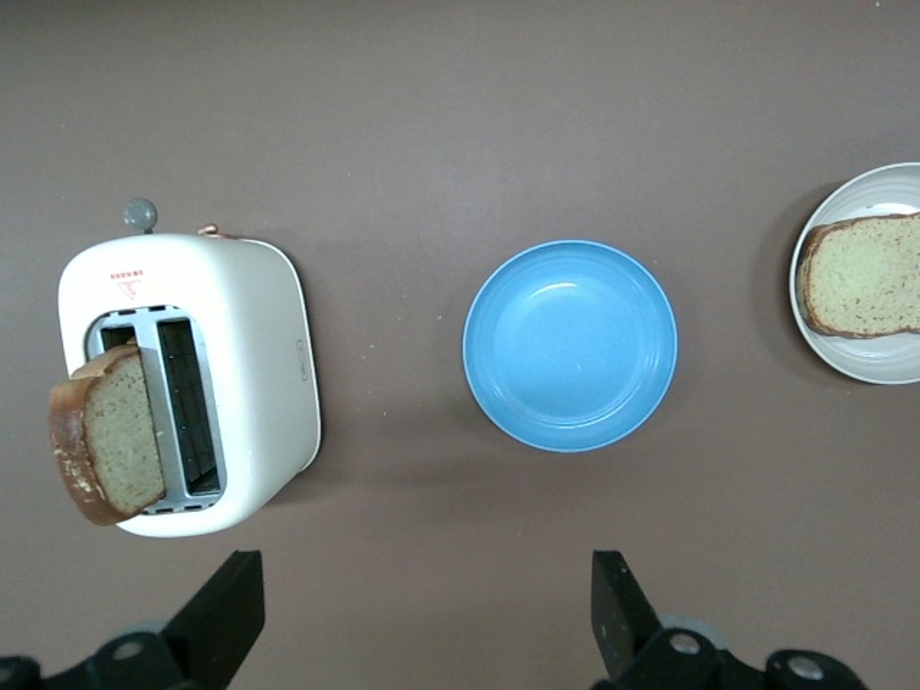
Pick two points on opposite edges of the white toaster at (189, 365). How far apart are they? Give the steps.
Actual size ~ 21.5 cm
Opposite edges: (170, 235), (214, 530)
Size in pixels = sqrt((214 - 170)**2 + (530 - 235)**2) = 298 px
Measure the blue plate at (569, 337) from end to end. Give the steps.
Actual size ~ 19.8 cm
Opposite edges: (463, 345), (676, 345)
Size in pixels = 676 - 463 = 213 px
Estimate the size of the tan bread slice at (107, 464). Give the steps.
Actual size ~ 10.5 cm
Opposite edges: (89, 361), (118, 521)
Size in pixels = sqrt((118 - 89)**2 + (521 - 361)**2) = 163 px
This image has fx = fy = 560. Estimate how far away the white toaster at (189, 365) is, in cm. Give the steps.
Depth = focal length * actual size / size in pixels = 560 * 21.5 / 298 = 40.4 cm
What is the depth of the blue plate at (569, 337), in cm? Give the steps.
Depth = focal length * actual size / size in pixels = 560 * 19.8 / 213 = 52.1 cm
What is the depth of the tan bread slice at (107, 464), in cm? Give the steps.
Depth = focal length * actual size / size in pixels = 560 * 10.5 / 163 = 36.1 cm
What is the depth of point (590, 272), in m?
0.522
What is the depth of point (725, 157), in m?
0.516
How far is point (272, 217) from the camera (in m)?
0.536
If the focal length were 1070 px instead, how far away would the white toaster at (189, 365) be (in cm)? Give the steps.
Depth = focal length * actual size / size in pixels = 1070 * 21.5 / 298 = 77.2 cm
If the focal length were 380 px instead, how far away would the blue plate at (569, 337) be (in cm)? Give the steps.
Depth = focal length * actual size / size in pixels = 380 * 19.8 / 213 = 35.3 cm
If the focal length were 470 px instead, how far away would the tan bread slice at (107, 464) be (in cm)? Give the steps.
Depth = focal length * actual size / size in pixels = 470 * 10.5 / 163 = 30.3 cm
